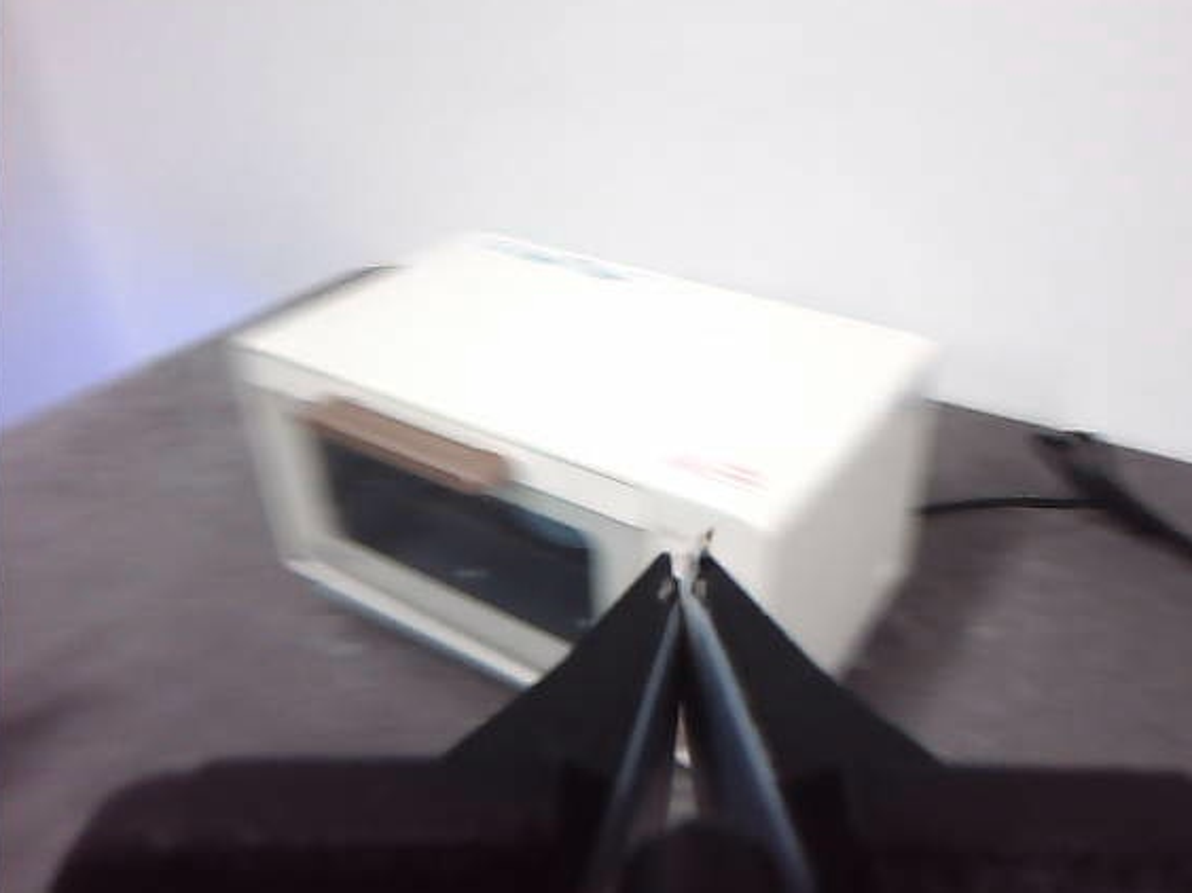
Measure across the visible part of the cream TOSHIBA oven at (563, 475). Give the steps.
True size: about 26.3 cm
Endpoints: (516, 677), (613, 266)
Size in pixels = sqrt((613 - 516)^2 + (677 - 266)^2) = 422 px
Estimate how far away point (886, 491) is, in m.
0.523
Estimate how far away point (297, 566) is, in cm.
65.3
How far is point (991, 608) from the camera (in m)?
0.643
